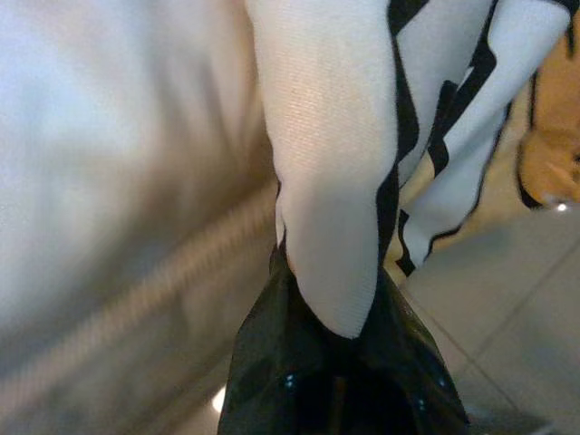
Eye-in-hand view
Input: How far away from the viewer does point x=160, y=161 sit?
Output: Depth: 14 cm.
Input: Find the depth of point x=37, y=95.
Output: Roughly 12 cm from the viewpoint.
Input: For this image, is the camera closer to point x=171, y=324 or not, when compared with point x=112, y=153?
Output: nope
